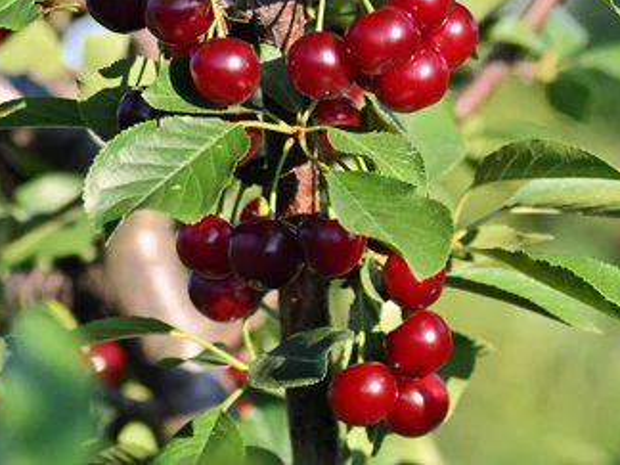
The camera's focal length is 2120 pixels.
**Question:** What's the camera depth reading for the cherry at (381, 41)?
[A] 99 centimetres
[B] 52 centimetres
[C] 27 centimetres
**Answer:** B

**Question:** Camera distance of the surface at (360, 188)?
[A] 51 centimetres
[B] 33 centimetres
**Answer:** A

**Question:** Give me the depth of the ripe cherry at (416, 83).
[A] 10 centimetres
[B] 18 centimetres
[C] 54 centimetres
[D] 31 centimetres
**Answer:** C

